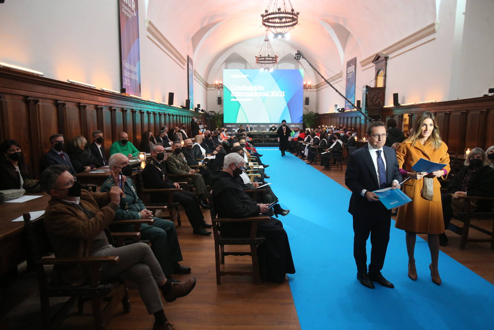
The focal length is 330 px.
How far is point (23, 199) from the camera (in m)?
2.66
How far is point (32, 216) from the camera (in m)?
2.15
